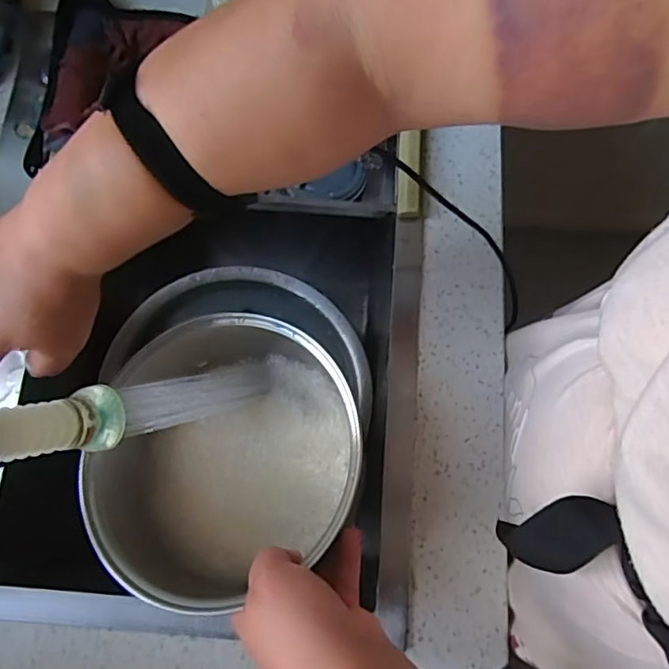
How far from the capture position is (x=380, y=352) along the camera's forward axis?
2.235ft

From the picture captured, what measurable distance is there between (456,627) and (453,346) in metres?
0.228

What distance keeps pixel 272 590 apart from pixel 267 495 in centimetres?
15.2

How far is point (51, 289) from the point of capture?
0.313 m

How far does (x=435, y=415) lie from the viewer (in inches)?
18.38

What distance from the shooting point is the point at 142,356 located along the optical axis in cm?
42.9

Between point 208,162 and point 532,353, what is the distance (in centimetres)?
28.1

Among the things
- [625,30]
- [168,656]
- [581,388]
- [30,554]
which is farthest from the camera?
[30,554]

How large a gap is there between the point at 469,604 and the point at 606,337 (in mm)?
279

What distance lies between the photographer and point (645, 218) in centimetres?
48.6

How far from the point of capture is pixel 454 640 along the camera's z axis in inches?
16.95

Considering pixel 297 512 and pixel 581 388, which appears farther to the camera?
pixel 297 512

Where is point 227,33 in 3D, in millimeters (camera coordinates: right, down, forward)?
(-45, -127, 230)

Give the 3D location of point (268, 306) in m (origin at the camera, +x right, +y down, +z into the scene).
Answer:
(-0.075, -0.032, 0.619)

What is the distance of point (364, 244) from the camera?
0.714 meters

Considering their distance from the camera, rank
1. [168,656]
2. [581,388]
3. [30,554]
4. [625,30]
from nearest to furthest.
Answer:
[625,30] → [581,388] → [168,656] → [30,554]

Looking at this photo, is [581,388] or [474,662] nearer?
[581,388]

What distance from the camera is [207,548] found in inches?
17.45

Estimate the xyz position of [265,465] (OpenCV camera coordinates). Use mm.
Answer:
(-59, 112, 464)

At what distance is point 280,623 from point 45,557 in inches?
11.56

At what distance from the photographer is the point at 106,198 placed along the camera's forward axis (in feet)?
0.884

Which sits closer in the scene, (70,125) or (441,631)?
(441,631)

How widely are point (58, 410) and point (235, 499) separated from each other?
0.620 feet
